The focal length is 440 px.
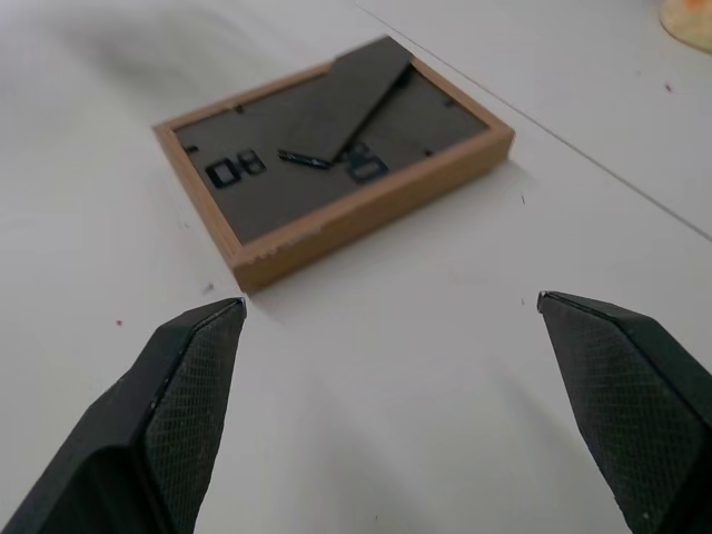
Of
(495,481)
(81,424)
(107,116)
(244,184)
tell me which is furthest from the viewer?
(107,116)

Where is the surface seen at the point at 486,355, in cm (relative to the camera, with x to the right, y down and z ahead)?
(5.5, 3.6, 17.7)

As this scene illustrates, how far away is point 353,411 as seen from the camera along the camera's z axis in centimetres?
16.5

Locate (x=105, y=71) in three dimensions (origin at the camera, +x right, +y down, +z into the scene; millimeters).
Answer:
(-189, -150, 333)

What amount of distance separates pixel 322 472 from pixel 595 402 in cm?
10.1

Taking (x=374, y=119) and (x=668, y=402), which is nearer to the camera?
(x=668, y=402)

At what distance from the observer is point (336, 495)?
148 millimetres

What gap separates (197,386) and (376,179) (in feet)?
0.517

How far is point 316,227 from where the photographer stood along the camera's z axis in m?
0.197

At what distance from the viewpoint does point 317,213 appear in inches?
7.93

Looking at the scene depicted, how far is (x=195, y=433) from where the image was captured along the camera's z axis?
2.84 inches

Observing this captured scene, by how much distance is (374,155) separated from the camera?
0.224 metres

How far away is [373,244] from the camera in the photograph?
0.218m

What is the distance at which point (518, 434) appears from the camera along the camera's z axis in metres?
0.155

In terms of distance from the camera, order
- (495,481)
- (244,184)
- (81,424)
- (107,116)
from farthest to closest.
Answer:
(107,116) → (244,184) → (495,481) → (81,424)

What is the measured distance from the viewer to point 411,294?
0.653 ft

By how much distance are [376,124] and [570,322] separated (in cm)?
17.6

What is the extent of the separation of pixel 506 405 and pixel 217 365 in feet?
0.391

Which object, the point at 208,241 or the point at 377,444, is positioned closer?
the point at 377,444

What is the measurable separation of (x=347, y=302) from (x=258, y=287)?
4.2 cm

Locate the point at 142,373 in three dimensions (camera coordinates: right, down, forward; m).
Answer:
(-0.032, 0.016, 0.066)

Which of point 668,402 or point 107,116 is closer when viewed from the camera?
point 668,402
